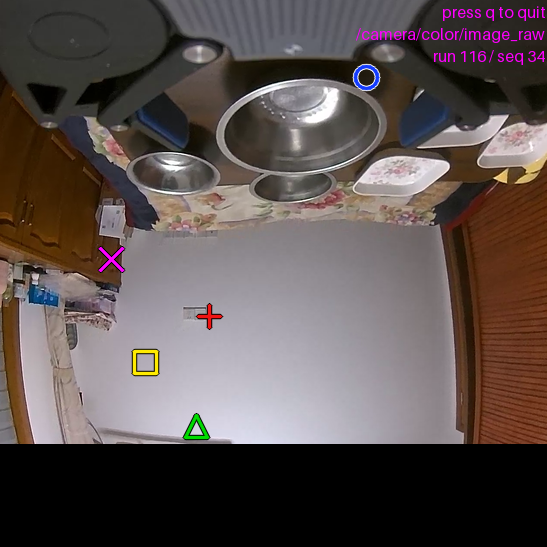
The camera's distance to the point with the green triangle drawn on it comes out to 1.93m.
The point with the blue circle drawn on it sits 0.31m from the camera.
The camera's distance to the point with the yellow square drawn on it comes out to 2.05m.
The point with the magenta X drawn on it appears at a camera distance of 2.07m.
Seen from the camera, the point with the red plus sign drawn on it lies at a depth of 2.18m.
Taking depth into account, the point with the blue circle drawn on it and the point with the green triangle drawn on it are 2.40m apart.
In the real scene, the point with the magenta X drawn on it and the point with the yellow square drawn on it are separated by 0.79m, point to point.
